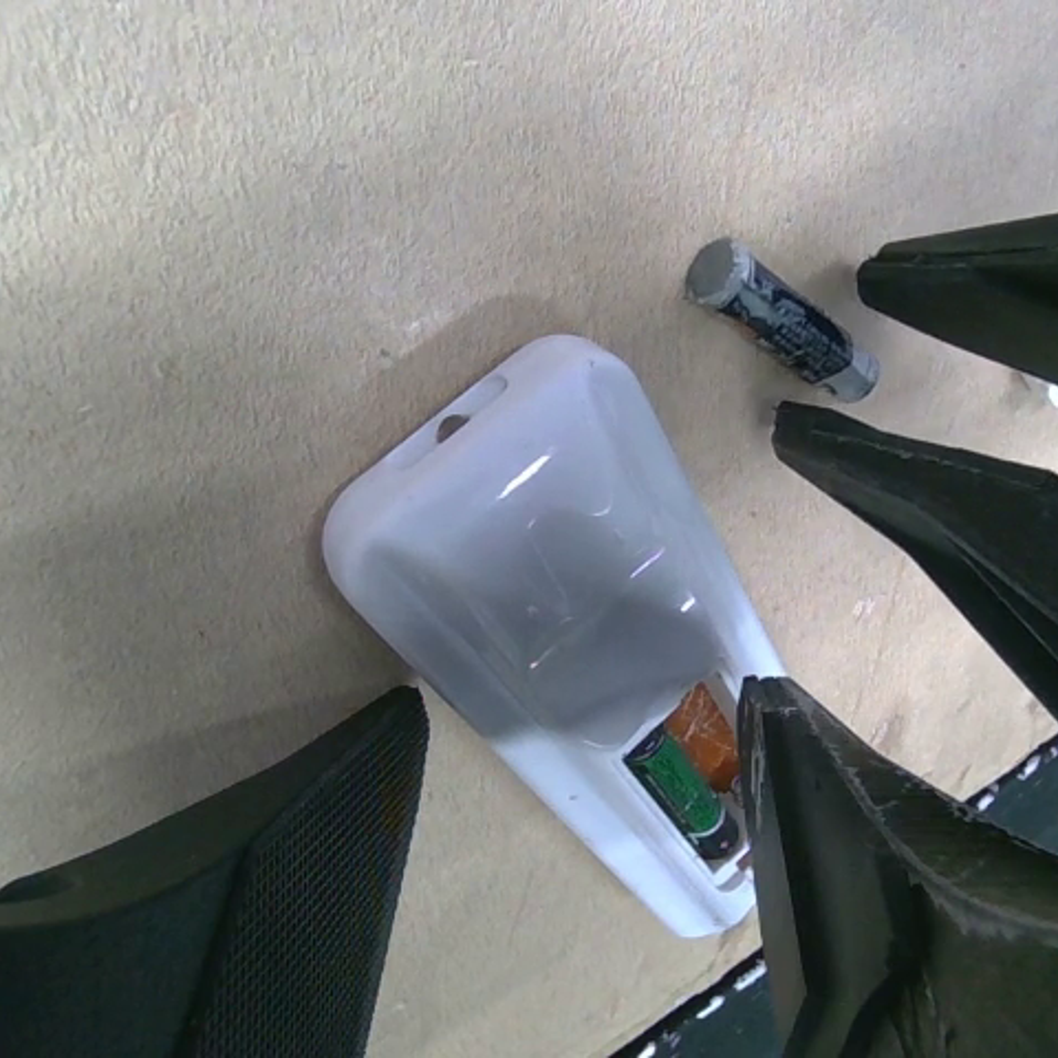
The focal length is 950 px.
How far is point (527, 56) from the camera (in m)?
0.119
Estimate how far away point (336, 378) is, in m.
0.122
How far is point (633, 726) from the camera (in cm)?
15.2
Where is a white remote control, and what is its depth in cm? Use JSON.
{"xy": [543, 549], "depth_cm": 12.9}
